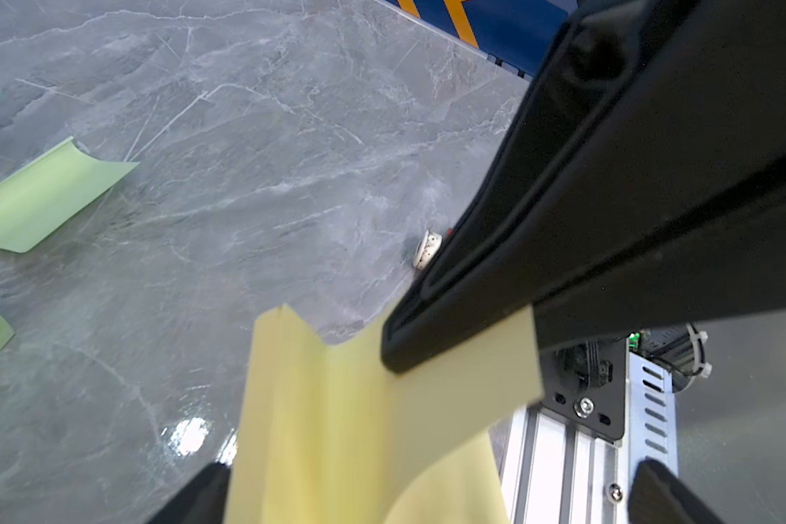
<question>To open up space between the gripper and the curled green page at 48,191, which way should the gripper move sideways?</question>
<answer>right</answer>
<question>Does pushing the gripper 40 centimeters ahead make its fingertips overshoot the curled green page at 48,191? Answer yes or no.</question>
<answer>yes</answer>
